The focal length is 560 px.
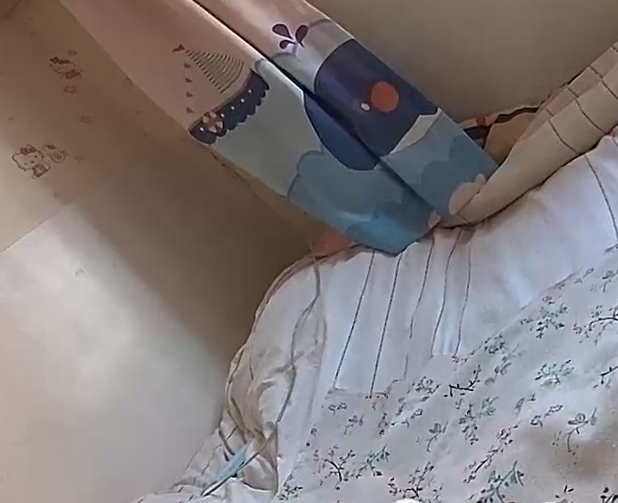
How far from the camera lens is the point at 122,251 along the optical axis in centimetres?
113.8

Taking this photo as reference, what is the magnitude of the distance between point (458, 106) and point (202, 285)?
0.637 meters

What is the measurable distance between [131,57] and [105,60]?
1.239ft

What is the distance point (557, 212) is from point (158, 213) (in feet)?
2.862

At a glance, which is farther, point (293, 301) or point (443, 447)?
point (293, 301)

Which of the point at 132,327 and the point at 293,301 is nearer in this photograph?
the point at 293,301

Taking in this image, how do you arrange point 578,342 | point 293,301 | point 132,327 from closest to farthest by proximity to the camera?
point 578,342 < point 293,301 < point 132,327

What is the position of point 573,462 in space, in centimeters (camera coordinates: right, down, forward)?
(15.2, 11.6, 27.8)

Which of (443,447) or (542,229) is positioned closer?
(443,447)

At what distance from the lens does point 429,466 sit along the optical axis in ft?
1.442

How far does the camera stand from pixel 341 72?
0.989 meters

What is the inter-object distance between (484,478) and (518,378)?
0.122 metres

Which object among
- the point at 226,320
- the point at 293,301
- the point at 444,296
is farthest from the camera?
the point at 226,320

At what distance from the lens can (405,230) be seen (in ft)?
3.183

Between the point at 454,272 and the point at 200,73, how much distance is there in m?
0.651

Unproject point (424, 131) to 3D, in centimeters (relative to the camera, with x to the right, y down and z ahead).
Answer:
(19.3, -21.5, 95.3)

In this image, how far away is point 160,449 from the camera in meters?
0.921

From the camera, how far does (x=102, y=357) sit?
38.40 inches

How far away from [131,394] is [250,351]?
23.6 centimetres

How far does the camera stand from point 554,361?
1.328 ft

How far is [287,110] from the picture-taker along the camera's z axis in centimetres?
101.1

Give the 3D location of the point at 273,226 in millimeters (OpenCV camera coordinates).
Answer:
(-89, -63, 1402)

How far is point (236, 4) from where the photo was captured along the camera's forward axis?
100.4 cm
